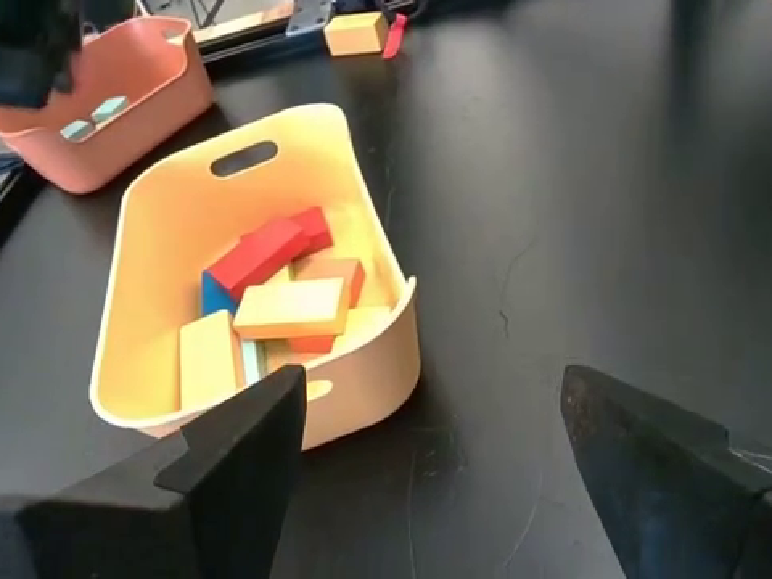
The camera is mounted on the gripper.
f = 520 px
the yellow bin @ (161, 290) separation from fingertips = 248 mm.
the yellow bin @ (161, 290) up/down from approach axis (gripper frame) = 47 mm down.
